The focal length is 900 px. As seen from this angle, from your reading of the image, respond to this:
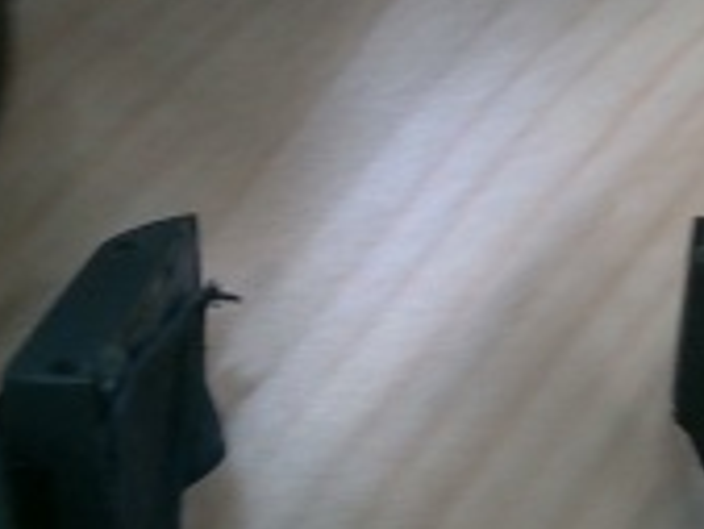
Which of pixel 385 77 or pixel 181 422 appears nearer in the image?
pixel 181 422

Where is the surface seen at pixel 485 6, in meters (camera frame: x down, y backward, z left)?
(-0.040, -0.140, -0.021)

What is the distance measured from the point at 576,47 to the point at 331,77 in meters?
0.040

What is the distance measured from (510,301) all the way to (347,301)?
2.2 centimetres

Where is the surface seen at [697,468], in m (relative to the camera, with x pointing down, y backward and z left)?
(0.026, -0.116, -0.045)

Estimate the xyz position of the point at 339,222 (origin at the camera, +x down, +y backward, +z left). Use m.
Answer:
(-0.006, -0.122, 0.002)

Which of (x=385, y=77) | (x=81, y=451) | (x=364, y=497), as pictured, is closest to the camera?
(x=81, y=451)

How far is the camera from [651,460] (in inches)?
4.56

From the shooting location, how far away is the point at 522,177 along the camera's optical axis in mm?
129

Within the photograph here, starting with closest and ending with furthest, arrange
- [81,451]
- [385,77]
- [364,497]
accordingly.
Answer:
1. [81,451]
2. [364,497]
3. [385,77]

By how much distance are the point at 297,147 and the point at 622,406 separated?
56mm

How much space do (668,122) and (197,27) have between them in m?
0.072

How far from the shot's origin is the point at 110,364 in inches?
2.67

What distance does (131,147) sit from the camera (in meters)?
0.121

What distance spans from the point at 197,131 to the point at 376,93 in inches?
1.04

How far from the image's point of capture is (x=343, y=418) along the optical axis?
0.111m

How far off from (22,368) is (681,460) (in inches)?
3.35

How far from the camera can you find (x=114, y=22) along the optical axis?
0.128m

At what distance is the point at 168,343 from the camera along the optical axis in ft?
0.265

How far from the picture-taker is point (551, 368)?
0.118 meters

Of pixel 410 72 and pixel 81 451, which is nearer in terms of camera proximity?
pixel 81 451

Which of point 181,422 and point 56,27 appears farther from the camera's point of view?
point 56,27

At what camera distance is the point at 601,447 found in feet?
0.378
